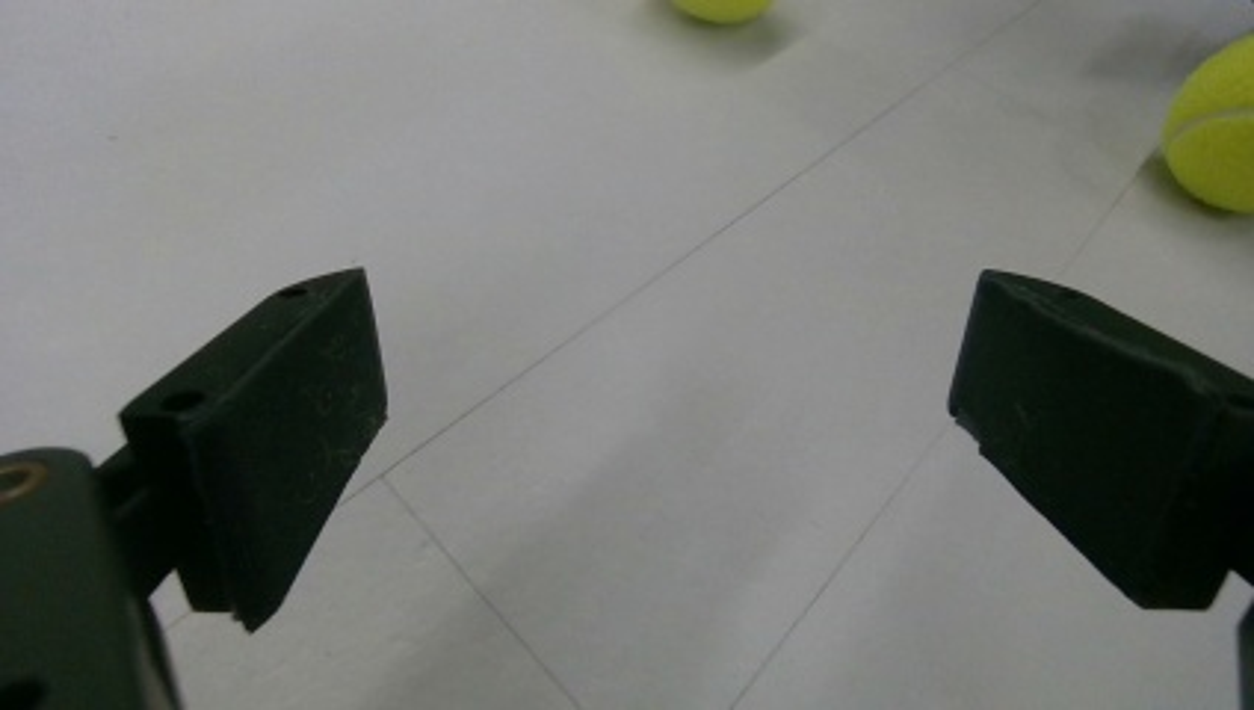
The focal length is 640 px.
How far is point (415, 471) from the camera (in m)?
0.152
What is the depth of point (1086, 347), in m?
0.071
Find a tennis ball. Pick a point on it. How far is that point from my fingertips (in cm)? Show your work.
Where the fingertips would meet: pixel (655, 327), depth ≈ 10.8 cm
Tennis ball: pixel (1208, 131), depth ≈ 23.5 cm
Forward = object depth - fingertip depth = 23.5 - 10.8 = 12.7 cm
Right of the fingertips ≈ 21.0 cm
Down from the fingertips ≈ -7.8 cm
Total distance = √(forward² + right² + down²) = √(12.7² + 21.0² + (-7.8)²) = 25.8 cm
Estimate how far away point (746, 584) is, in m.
0.147
